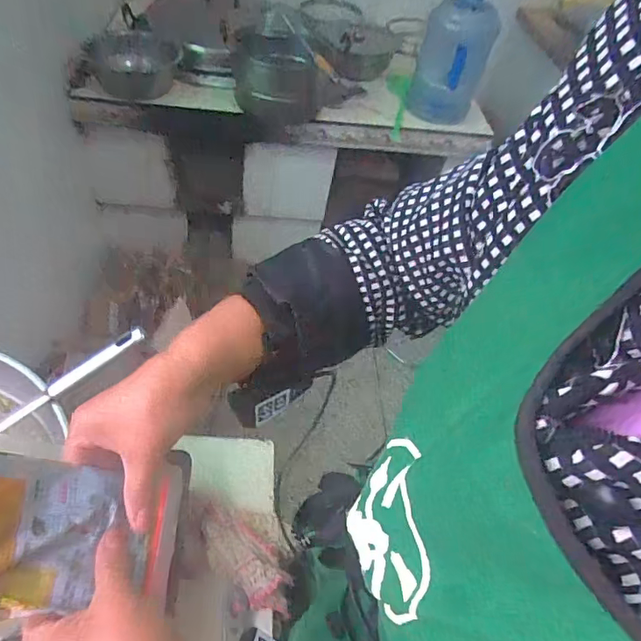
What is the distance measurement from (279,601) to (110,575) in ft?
1.11

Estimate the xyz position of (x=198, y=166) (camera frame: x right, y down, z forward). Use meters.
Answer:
(-0.452, -0.547, 1.781)

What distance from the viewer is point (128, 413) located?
0.30 m

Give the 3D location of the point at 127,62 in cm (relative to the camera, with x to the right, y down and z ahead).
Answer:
(-62.2, -81.0, 157.0)

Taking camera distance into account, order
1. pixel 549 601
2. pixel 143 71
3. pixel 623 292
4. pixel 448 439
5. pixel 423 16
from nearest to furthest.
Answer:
pixel 549 601 → pixel 623 292 → pixel 448 439 → pixel 143 71 → pixel 423 16

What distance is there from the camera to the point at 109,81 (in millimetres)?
1534

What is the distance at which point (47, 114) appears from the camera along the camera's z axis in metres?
1.48

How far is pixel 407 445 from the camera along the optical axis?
27.5 centimetres

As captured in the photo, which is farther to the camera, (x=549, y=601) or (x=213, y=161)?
(x=213, y=161)

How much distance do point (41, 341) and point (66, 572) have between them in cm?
146.7

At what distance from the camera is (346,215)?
1.86 meters

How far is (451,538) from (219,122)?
167.0 cm

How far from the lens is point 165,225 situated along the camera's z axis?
191.3 cm

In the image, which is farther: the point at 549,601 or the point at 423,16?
the point at 423,16

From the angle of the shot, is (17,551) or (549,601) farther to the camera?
(17,551)

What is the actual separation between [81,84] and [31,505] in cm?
159.0

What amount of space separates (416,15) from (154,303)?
5.353ft

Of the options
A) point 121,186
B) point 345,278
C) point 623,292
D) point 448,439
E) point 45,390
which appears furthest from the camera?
point 121,186

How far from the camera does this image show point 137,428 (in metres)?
0.30

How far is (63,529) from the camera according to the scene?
27.9cm

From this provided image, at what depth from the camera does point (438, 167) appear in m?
1.78

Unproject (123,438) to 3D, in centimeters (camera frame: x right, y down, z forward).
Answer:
(-12.7, 7.6, 29.6)

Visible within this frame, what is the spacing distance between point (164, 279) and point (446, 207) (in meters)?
1.55
